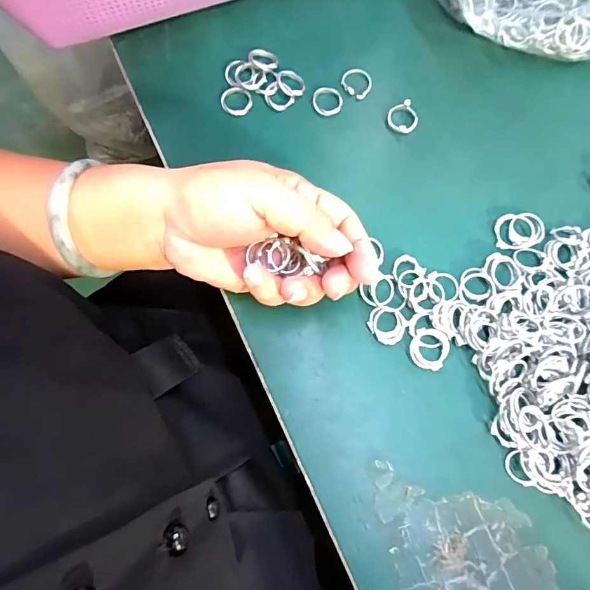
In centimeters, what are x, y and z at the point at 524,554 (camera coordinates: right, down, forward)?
(12.8, 14.4, 23.6)

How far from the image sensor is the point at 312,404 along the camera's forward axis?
252 millimetres

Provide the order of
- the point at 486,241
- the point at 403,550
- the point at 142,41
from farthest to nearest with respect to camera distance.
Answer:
the point at 142,41 > the point at 486,241 > the point at 403,550

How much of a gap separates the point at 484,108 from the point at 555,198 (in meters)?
0.082

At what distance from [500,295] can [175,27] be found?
29.6 cm

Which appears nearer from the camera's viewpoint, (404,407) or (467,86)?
(404,407)

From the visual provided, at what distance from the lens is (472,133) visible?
301 millimetres

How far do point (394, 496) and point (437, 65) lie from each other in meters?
0.296

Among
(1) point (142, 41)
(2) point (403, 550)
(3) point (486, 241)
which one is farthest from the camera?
(1) point (142, 41)

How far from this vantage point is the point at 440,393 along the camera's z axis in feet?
0.829

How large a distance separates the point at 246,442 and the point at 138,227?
168 millimetres

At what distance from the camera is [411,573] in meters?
0.232

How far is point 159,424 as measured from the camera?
0.208m

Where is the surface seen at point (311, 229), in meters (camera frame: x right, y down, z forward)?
(0.008, -0.033, 0.213)

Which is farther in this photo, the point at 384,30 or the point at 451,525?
the point at 384,30

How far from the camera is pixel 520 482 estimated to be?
24.3 cm

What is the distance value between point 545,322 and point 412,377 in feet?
0.287

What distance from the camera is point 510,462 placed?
24.6cm

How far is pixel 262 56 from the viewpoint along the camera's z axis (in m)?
0.300

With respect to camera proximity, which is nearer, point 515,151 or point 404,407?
point 404,407

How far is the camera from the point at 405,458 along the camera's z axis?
245 millimetres

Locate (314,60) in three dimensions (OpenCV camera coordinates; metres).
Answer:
(0.014, -0.167, 0.303)

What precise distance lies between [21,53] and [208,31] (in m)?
0.676
